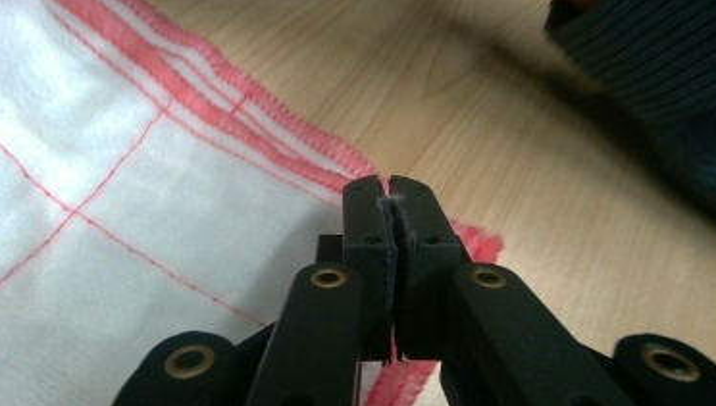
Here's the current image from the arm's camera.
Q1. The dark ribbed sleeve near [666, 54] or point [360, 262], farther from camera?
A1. The dark ribbed sleeve near [666, 54].

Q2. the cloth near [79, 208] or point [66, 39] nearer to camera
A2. The cloth near [79, 208].

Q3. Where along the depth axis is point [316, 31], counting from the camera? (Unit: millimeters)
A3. Approx. 158mm.

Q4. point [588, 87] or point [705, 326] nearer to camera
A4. Point [705, 326].

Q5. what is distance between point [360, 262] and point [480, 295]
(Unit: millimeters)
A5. Approx. 22mm.

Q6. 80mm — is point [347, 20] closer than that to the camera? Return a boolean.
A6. False

